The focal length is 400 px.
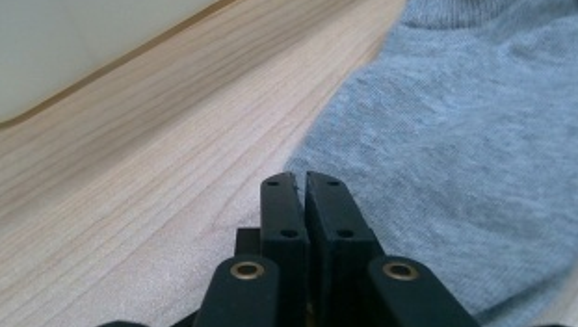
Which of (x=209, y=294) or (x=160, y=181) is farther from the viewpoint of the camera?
(x=160, y=181)

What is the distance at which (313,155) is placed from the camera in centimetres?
11.5

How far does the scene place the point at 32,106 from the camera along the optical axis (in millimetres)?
142

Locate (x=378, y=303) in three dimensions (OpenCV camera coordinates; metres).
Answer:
(0.014, 0.023, 0.066)

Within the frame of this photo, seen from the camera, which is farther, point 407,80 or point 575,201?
point 407,80

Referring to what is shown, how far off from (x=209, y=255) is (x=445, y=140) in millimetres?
73

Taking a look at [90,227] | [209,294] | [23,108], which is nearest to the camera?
[209,294]

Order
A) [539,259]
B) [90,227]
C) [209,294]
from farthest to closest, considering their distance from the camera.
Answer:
1. [90,227]
2. [539,259]
3. [209,294]

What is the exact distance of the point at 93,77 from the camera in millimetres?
156

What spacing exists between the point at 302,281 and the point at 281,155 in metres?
0.061

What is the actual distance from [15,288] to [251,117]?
0.295 ft

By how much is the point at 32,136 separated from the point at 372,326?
13.3cm

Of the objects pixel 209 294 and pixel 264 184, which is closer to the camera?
pixel 209 294

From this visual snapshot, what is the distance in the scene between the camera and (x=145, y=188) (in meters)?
0.127

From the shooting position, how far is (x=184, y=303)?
0.105 metres

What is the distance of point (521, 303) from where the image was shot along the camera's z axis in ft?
0.289

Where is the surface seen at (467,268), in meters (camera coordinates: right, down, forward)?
(0.040, 0.024, 0.092)

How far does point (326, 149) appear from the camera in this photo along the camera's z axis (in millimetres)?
116

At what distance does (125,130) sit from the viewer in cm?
14.0

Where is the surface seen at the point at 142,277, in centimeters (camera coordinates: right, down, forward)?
(-4.1, 3.2, 10.9)

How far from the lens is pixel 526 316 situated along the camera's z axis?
0.284 ft

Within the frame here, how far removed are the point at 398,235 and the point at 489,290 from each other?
0.072ft
